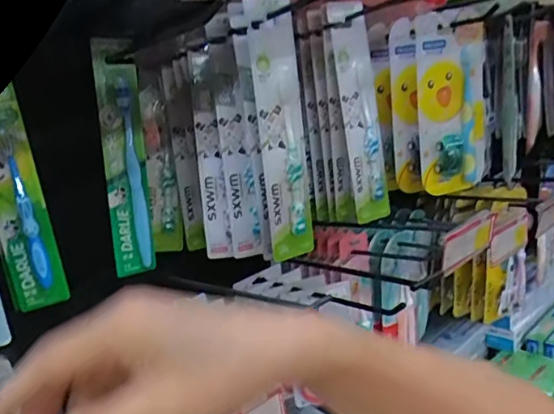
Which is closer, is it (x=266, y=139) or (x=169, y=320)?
(x=169, y=320)

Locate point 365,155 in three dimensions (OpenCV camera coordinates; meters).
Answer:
(0.098, -0.057, 0.583)

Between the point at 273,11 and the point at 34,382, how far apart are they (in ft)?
1.155

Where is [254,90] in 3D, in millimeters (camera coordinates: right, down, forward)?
(-20, -102, 464)

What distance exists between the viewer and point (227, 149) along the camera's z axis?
51.8cm

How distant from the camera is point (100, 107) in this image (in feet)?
1.627

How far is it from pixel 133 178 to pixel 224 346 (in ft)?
1.049

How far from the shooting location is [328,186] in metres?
0.620

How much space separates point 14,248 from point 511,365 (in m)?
0.840

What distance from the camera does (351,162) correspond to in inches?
22.98

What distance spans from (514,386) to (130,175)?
37.1 centimetres

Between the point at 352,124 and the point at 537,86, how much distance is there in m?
0.489

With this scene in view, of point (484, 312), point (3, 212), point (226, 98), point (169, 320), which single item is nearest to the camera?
point (169, 320)

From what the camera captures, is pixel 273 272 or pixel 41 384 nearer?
pixel 41 384

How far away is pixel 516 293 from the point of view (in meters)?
0.831

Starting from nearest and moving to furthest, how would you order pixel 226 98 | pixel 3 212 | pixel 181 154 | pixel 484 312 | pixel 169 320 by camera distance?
pixel 169 320
pixel 3 212
pixel 226 98
pixel 181 154
pixel 484 312

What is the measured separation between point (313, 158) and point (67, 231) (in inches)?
13.21

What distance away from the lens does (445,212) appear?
0.859m

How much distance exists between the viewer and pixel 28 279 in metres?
0.473

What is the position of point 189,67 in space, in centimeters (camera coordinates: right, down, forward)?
(-8.8, -14.2, 53.6)

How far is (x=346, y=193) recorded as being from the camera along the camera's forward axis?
1.965 feet

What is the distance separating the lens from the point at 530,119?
42.50 inches

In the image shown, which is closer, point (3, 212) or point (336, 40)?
point (3, 212)
